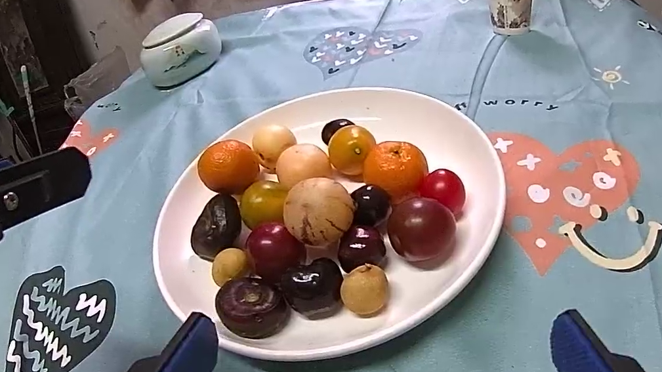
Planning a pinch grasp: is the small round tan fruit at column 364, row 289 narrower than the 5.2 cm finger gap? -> Yes
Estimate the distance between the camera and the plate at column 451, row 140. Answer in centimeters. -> 31.2 cm
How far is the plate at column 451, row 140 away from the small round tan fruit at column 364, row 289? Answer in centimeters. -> 14.8 cm
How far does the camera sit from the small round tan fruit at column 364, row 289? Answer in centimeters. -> 22.0 cm
